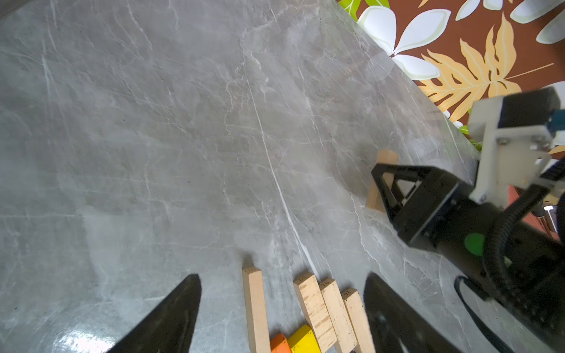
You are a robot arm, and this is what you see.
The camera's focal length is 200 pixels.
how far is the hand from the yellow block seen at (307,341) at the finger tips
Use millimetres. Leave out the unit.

174

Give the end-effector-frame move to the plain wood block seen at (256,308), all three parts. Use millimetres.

25 to the left / 111 down / 56 forward

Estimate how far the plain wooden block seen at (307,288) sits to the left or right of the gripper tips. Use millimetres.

30 to the right

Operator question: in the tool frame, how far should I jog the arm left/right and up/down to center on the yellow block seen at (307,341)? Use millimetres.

28 to the right / 163 down

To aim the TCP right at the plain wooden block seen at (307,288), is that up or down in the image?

down

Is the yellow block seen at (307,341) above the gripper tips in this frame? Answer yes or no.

no

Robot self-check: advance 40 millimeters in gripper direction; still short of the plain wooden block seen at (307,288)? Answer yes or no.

yes

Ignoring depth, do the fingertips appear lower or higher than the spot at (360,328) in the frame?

higher

